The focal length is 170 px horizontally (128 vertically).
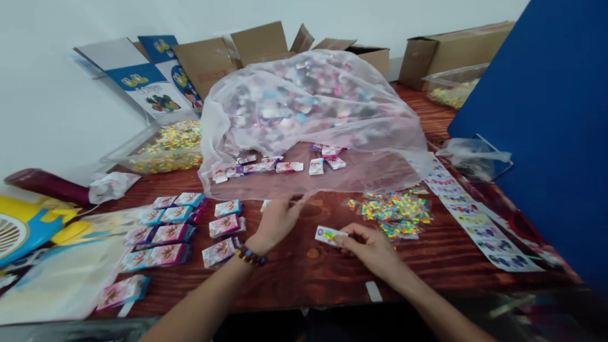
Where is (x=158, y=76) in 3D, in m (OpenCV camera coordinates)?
(-0.610, -0.526, 0.680)

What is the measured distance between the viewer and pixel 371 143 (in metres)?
0.554

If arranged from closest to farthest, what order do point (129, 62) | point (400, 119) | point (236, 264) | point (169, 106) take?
point (236, 264), point (400, 119), point (129, 62), point (169, 106)

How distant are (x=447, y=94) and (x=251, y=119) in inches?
32.10

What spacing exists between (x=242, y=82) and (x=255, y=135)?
28.5cm

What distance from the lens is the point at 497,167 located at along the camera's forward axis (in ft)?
1.293

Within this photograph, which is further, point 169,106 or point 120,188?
point 169,106

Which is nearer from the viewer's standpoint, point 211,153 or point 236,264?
point 236,264

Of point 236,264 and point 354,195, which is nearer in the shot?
point 236,264

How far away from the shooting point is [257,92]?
0.621 meters

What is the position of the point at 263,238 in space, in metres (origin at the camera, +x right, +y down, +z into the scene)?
(-0.064, 0.140, 0.286)

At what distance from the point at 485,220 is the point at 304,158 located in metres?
0.457

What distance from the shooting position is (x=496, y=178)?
1.332ft

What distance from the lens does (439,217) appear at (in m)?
0.383

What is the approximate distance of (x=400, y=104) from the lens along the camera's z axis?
23.19 inches

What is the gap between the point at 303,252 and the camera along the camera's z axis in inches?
14.40

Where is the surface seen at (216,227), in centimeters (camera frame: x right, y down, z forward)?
(-18.6, 15.9, 38.1)

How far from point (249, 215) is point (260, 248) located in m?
0.193

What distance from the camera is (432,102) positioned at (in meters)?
0.734

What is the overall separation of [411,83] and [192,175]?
118.1 cm

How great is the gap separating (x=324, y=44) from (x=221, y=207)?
1056 mm

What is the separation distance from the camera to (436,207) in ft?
1.311

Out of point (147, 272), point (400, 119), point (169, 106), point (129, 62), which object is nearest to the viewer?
point (147, 272)
